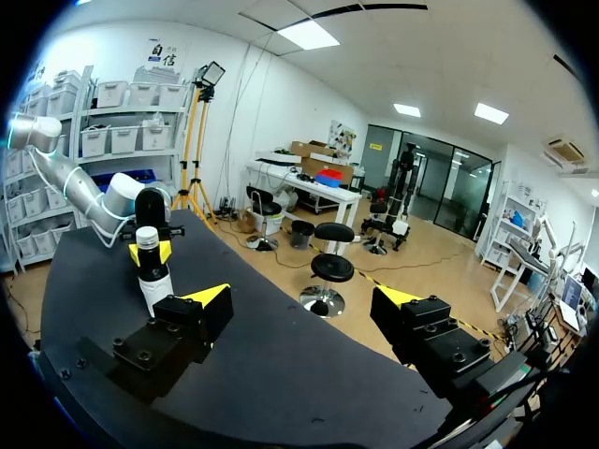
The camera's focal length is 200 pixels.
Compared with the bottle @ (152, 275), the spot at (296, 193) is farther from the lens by 3.01m.
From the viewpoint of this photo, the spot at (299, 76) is 2.56m away.
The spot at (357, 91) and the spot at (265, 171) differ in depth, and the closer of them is the spot at (265, 171).
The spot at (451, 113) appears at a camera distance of 2.37m.
